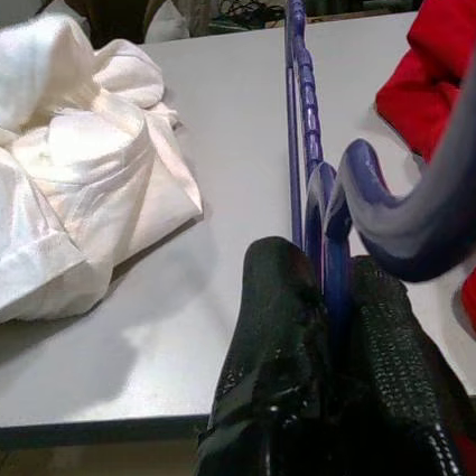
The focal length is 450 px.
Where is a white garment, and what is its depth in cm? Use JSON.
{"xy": [59, 175], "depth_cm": 23.1}
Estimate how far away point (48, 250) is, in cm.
21.5
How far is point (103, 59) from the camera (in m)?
0.434
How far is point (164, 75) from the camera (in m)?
0.548
